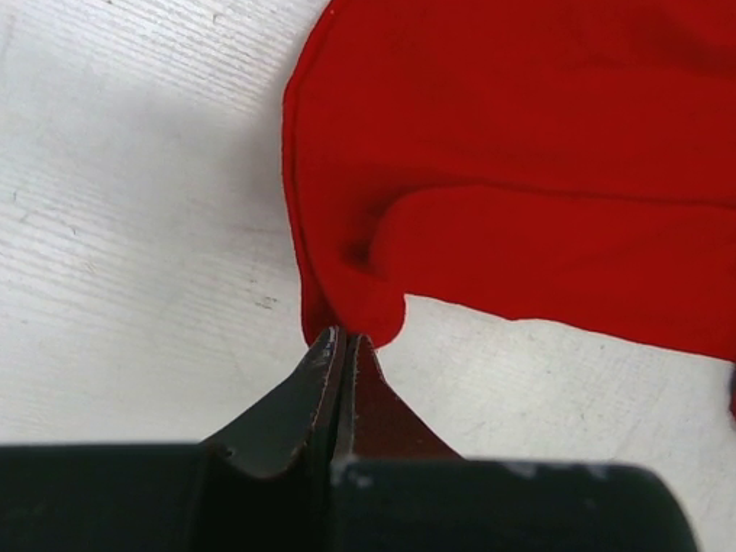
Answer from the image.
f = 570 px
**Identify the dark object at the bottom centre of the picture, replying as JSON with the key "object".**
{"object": "gripper"}

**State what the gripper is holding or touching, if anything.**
The gripper's tips are at the corner of a piece of red fabric and appear to be pinching it.

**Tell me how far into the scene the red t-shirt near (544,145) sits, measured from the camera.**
27.2 cm

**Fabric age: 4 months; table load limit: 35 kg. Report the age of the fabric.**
The fabric is 4 months old.

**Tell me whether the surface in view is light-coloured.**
Yes, the surface is a whitish, light colour.

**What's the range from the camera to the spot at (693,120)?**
29.7 cm

